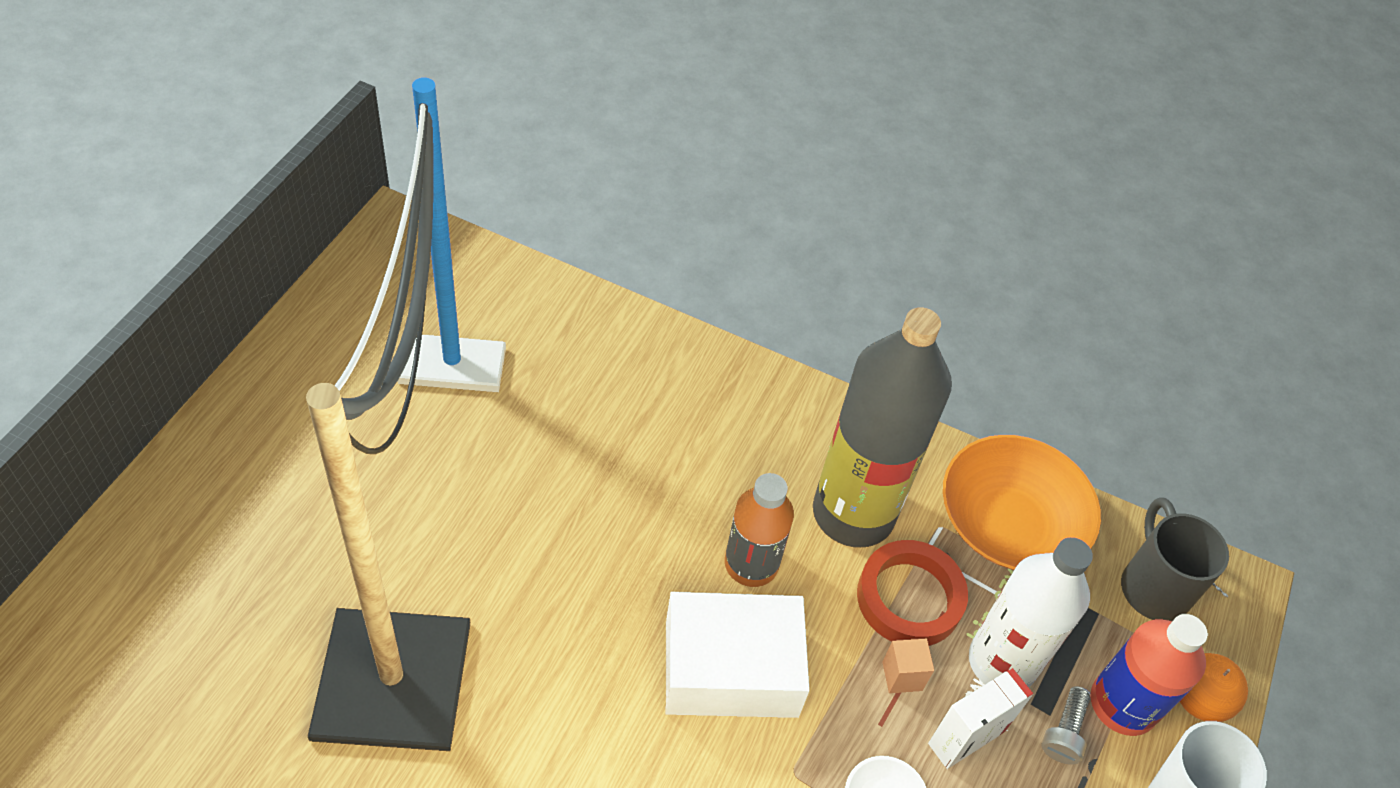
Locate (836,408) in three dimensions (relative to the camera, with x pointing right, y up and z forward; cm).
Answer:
(14.9, -1.6, 142.0)

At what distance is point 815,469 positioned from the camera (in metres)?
1.370

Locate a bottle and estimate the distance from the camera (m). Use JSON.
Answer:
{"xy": [1033, 613], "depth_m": 1.120}

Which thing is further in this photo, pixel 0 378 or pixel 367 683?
pixel 0 378

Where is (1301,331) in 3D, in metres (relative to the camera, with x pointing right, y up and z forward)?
(1.225, 0.127, 2.641)

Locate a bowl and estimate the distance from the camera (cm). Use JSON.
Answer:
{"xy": [1018, 499], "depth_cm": 136.4}

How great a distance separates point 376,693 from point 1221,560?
80.8cm

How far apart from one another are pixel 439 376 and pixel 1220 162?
7.139ft

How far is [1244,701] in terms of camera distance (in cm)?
120.9

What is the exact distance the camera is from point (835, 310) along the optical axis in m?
2.560

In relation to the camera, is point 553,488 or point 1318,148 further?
point 1318,148

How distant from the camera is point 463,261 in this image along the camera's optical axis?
149.5cm

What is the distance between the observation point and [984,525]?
1341mm

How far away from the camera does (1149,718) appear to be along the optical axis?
1189mm

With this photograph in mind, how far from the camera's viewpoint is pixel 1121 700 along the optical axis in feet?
3.895

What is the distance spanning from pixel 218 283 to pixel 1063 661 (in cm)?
92.2

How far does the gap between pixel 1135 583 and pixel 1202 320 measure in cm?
150.5

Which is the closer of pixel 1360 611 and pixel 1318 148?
pixel 1360 611

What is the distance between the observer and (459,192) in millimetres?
2654
